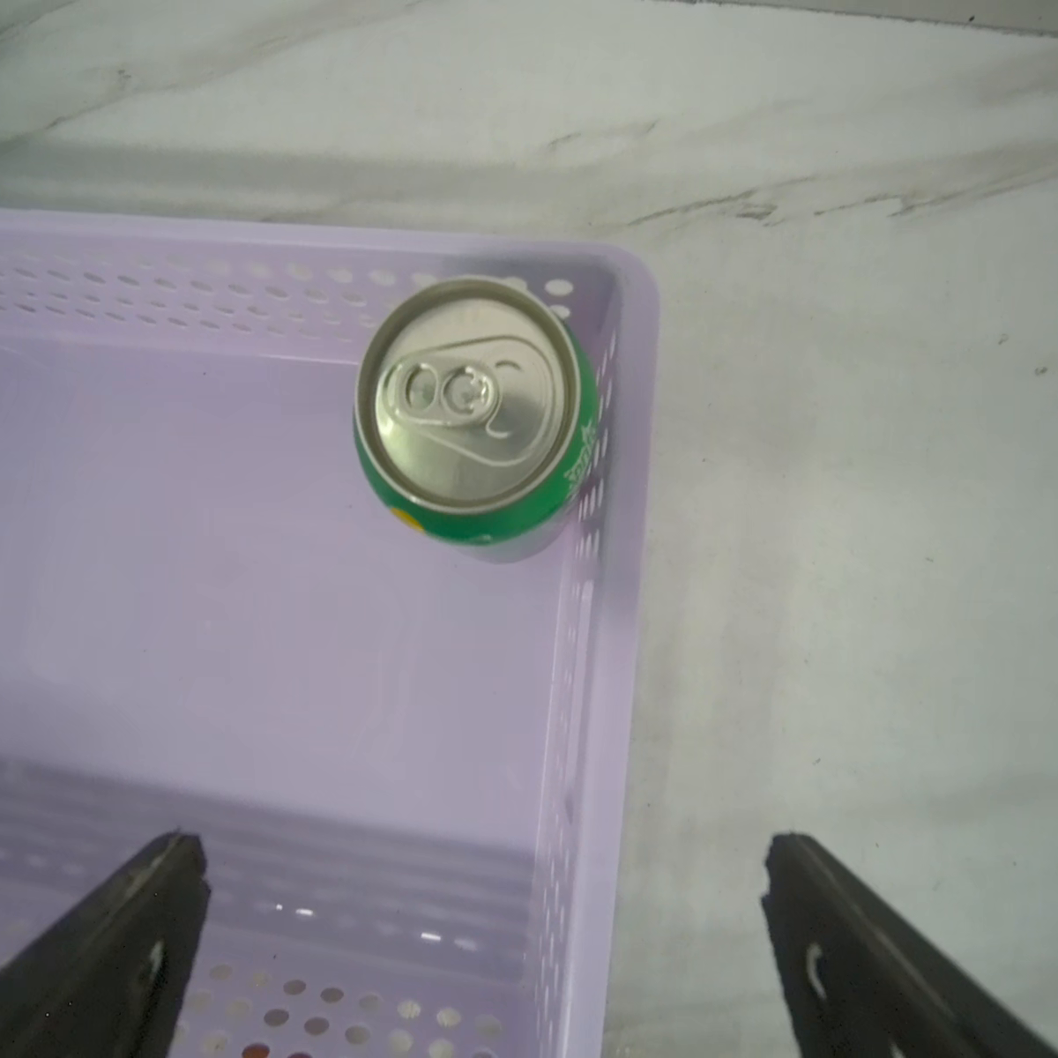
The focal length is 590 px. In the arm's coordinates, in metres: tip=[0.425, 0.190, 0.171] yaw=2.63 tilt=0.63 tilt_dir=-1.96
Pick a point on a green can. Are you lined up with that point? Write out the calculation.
Green can: at (474, 391)
Where the gripper would land if it went straight down: (520, 725)
Gap right in the image ≈ -0.007 m
Gap up in the image ≈ 0.089 m
Image right, in the arm's axes = (cos(yaw), sin(yaw)) = (cos(2.63), sin(2.63)) = (-0.872, 0.490)
Image up, in the arm's axes = (-sin(yaw), cos(yaw)) = (-0.490, -0.872)
Move = gap right × image right + gap up × image up = -0.007 × (-0.872, 0.490) + 0.089 × (-0.490, -0.872) = (-0.038, -0.081) m
New position = tip + move = (0.425, 0.190) + (-0.038, -0.081) = (0.387, 0.109) m
Length of the move = √((-0.038)² + (-0.081)²) = 0.089 m
Lined up (within 0.02 m)? 0.089 ≥ 0.02, so no
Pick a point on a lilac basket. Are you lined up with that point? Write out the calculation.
Lilac basket: at (110, 626)
Where the gripper would land if it went straight down: (520, 725)
Gap right in the image ≈ -0.183 m
Gap up in the image ≈ 0.035 m
Image right, in the arm's axes = (cos(yaw), sin(yaw)) = (cos(2.63), sin(2.63)) = (-0.872, 0.490)
Image up, in the arm's axes = (-sin(yaw), cos(yaw)) = (-0.490, -0.872)
Move = gap right × image right + gap up × image up = -0.183 × (-0.872, 0.490) + 0.035 × (-0.490, -0.872) = (0.142, -0.120) m
New position = tip + move = (0.425, 0.190) + (0.142, -0.120) = (0.567, 0.070) m
Length of the move = √(0.142² + (-0.120)²) = 0.186 m
Lined up (within 0.02 m)? 0.186 ≥ 0.02, so no
